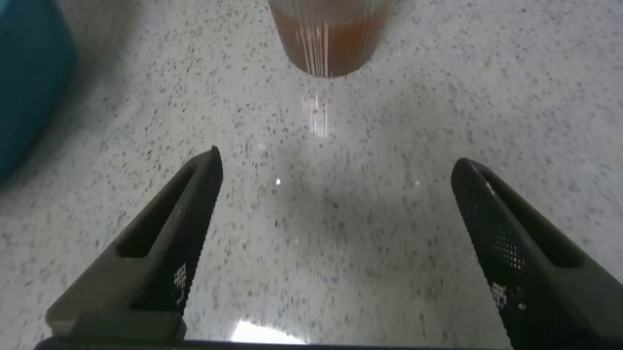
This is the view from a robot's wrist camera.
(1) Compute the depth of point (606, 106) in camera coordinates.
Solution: 211 millimeters.
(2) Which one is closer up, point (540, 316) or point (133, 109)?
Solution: Point (540, 316).
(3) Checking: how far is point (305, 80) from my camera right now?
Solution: 228 millimeters.
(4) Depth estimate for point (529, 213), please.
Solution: 89 millimeters.
